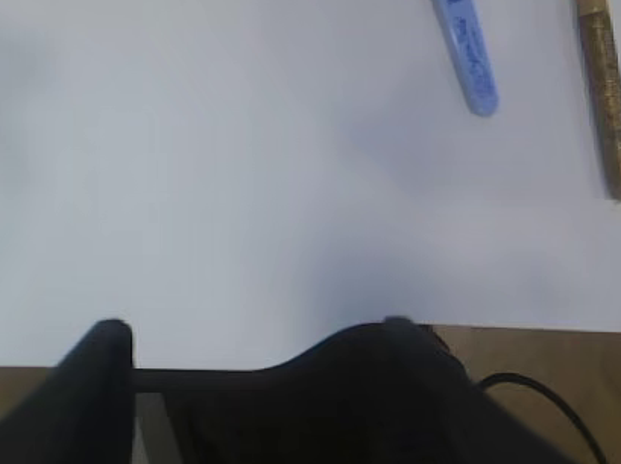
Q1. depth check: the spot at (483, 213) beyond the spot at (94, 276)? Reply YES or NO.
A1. YES

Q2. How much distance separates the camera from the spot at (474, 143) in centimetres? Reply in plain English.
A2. 38.3 cm, roughly.

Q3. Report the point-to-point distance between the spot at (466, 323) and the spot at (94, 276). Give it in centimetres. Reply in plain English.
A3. approx 18.5 cm

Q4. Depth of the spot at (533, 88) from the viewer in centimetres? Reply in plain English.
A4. Looks like 39.0 cm.

